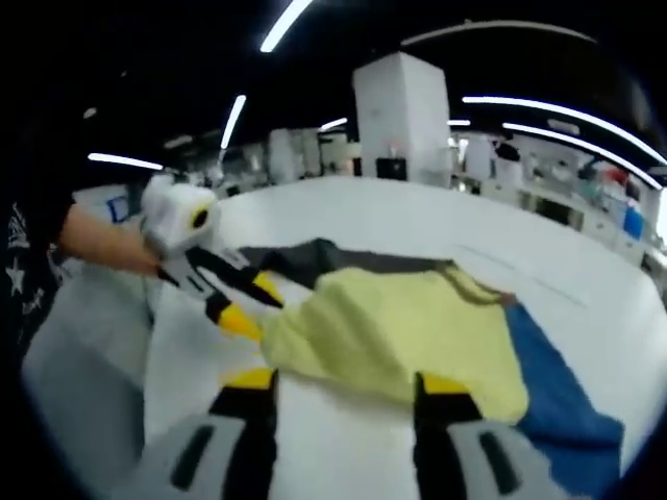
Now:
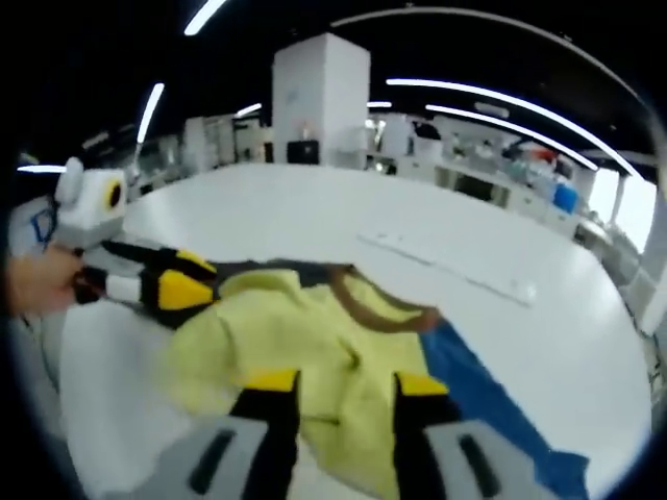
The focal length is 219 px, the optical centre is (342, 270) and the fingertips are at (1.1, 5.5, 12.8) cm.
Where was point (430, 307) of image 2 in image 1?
[511, 294]
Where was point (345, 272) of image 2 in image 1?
[447, 265]
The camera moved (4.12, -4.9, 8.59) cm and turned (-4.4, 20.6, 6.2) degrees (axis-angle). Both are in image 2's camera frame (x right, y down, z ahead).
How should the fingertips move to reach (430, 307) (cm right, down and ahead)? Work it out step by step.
In image 1: (511, 294)
Lens distortion: large, but it has little effect on this depth
Corrected for the turn = (511, 294) rotated by (4.4, -20.6, -6.2) degrees = (409, 263)
Parallax in y = 263 - 307 = -44 px
Pixels from centre = 263 - 270 = -7 px
Depth = (focal length × move down - pixels from centre × move ahead) / parallax = (219 × (-4.9) - (-7) × 8.59) / (-44) = (-1073.1 - (-60.13)) / (-44) = -1012.97 / (-44) = 23.0 cm
Right of the camera ≈ 10.0 cm
Down from the camera ≈ 4.2 cm
From the fingertips = (right, down, depth) - fingertips = (10.0, 4.2, 23.0) - (1.1, 5.5, 12.8) = (8.9, -1.3, 10.2) cm
Between the fingers? no
